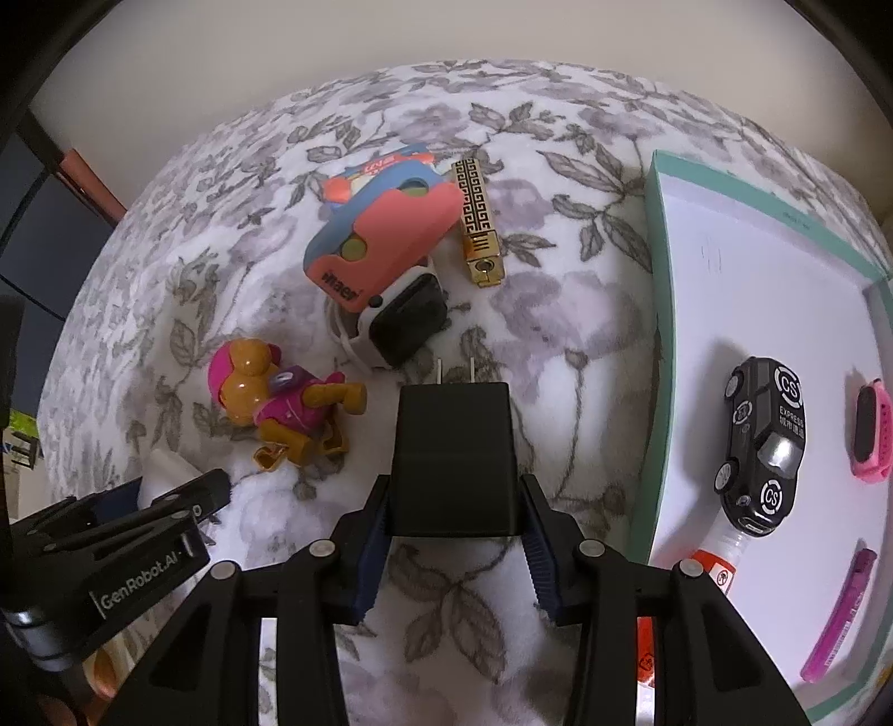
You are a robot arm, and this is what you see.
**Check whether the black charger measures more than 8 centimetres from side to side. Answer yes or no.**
no

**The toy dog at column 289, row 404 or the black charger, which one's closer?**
the black charger

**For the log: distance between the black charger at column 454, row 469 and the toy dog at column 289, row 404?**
7.3 centimetres

